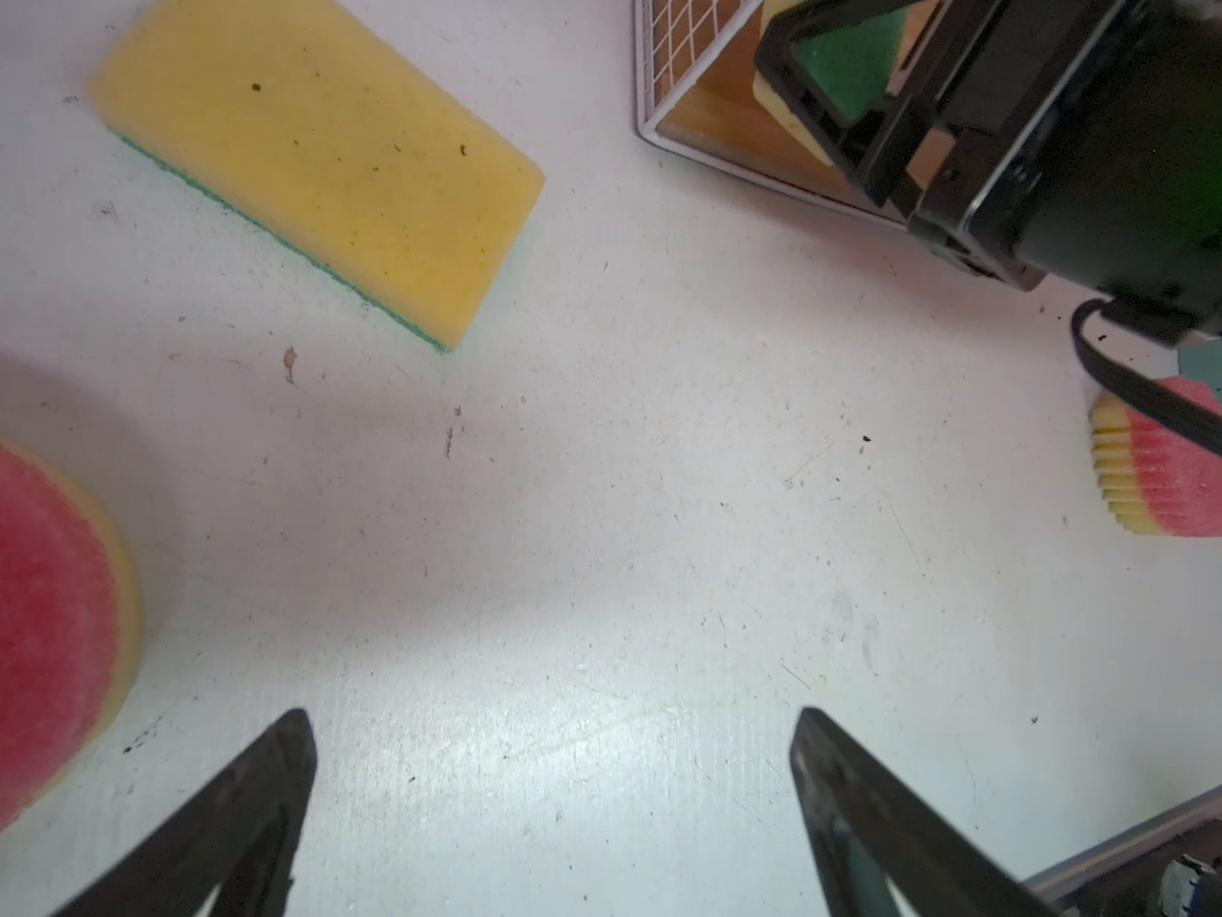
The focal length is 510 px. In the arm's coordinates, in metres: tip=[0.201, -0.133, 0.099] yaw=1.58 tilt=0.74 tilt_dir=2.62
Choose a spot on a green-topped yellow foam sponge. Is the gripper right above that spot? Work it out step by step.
Green-topped yellow foam sponge: at (259, 93)
Where the gripper would land: (443, 647)
Gap right in the image ≈ -0.065 m
Gap up in the image ≈ 0.156 m
Image right, in the arm's axes = (cos(yaw), sin(yaw)) = (cos(1.58), sin(1.58)) = (-0.009, 1.000)
Image up, in the arm's axes = (-sin(yaw), cos(yaw)) = (-1.000, -0.009)
Move = gap right · image right + gap up · image up = -0.065 · (-0.009, 1.000) + 0.156 · (-1.000, -0.009) = (-0.155, -0.066) m
Goal = tip + move = (0.201, -0.133) + (-0.155, -0.066) = (0.046, -0.199) m
Distance to move = √((-0.155)² + (-0.066)²) = 0.168 m
Lined up (within 0.02 m)? 0.168 ≥ 0.02, so no
